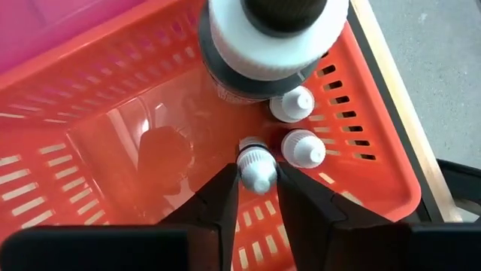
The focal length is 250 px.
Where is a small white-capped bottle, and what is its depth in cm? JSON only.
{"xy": [303, 147], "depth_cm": 10.4}
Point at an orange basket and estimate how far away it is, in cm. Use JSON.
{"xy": [122, 132], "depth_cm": 13.9}
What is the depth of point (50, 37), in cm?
13.4
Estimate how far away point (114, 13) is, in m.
0.14
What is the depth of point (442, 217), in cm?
14.1
